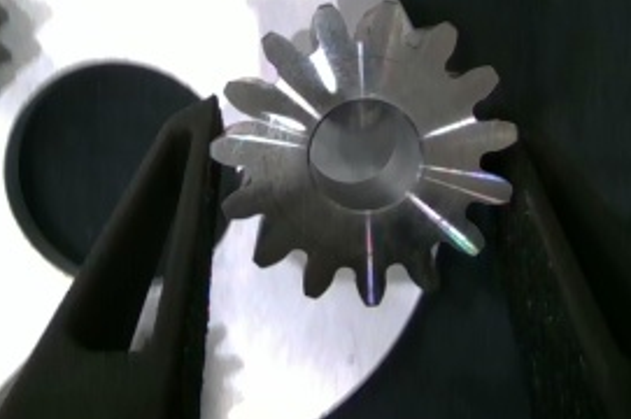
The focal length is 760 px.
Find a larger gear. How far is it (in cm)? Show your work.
Position in the image: (362, 147)
Endpoints: (353, 269), (376, 7)
Span in pixels = √((376 − 353)² + (269 − 7)²) = 263 px
Actual span ≈ 3.6 cm
Distance = focal length × actual span / span in pixels = 760 × 3.6 / 263 = 10.4 cm
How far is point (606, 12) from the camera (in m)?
0.156
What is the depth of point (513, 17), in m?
0.157
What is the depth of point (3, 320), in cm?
16.6
